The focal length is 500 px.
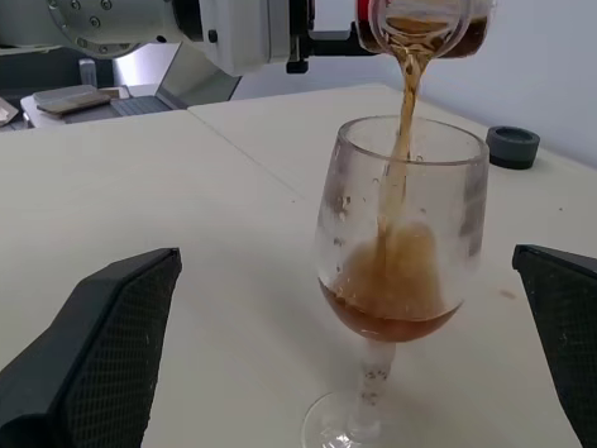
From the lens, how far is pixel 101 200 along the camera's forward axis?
0.480 meters

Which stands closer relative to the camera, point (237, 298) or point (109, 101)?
point (237, 298)

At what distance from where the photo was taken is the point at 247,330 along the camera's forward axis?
1.103 feet

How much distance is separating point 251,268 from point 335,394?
0.135 metres

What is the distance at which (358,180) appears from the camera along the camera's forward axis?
0.187m

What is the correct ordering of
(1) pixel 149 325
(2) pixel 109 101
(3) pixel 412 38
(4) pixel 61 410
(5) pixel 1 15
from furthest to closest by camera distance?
(2) pixel 109 101, (5) pixel 1 15, (3) pixel 412 38, (1) pixel 149 325, (4) pixel 61 410

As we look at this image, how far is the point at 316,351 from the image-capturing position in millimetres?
324

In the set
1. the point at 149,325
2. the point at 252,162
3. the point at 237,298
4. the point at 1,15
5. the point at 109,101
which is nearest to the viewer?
the point at 149,325

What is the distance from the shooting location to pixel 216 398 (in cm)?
28.6

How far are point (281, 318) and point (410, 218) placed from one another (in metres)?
0.185

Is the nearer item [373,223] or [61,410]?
[61,410]

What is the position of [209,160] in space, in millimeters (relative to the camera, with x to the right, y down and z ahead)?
(-104, -74, 581)

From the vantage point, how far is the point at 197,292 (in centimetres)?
36.6

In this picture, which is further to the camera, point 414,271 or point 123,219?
point 123,219

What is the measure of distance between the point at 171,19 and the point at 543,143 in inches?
23.43

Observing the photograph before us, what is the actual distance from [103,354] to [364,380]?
19.7 centimetres

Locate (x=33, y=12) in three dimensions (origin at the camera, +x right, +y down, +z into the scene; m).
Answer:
(-0.135, -0.108, 0.250)

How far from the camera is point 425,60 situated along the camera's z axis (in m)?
0.190

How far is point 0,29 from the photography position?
25.1cm

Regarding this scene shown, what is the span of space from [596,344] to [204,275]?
0.332 meters

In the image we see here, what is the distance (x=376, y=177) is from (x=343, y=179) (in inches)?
0.57

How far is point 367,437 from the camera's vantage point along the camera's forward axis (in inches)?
10.62

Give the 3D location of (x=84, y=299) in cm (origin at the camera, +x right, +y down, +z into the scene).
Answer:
(-3.1, 1.1, 7.3)
